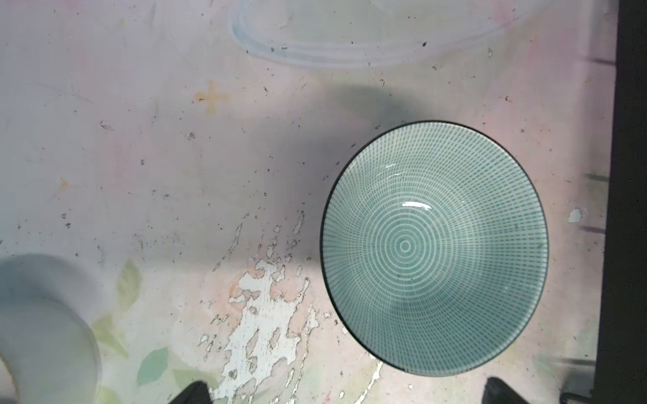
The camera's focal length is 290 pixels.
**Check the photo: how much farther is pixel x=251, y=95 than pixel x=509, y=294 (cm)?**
8.8 cm.

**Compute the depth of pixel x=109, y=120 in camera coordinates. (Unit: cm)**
22.2 cm.

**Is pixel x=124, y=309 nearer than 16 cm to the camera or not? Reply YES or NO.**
NO.

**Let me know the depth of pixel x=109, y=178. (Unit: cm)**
21.6 cm.

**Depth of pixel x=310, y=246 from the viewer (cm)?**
20.8 cm.

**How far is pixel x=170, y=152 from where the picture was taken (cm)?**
21.8 cm.

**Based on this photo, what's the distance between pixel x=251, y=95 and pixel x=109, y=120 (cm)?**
10.0 cm.

